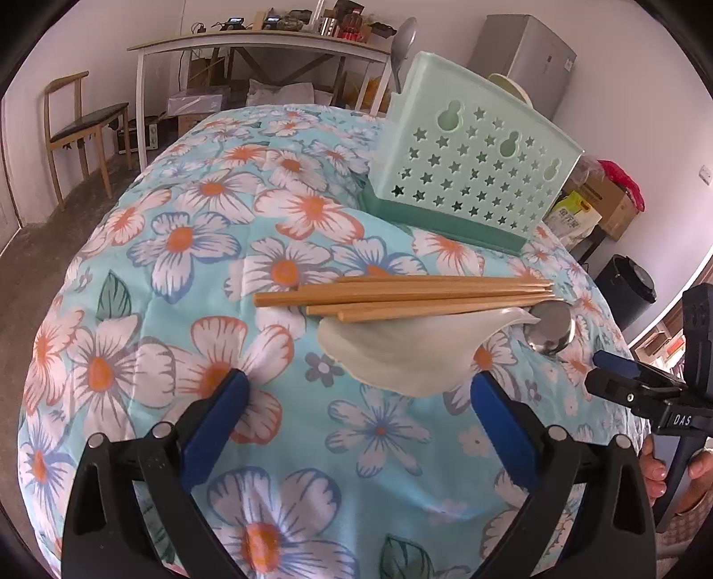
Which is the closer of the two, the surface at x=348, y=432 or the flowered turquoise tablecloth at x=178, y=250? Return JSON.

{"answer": "surface at x=348, y=432"}

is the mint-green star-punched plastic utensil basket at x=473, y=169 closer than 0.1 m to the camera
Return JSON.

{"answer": false}

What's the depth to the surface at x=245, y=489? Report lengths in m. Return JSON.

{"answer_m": 0.074}

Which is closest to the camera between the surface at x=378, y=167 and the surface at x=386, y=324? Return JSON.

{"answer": "surface at x=386, y=324"}

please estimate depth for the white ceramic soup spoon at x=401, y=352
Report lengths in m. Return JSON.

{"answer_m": 0.128}

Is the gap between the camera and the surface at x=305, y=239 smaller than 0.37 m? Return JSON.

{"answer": true}

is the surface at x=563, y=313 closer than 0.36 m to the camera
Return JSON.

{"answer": true}

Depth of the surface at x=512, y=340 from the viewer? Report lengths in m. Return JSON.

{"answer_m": 0.158}

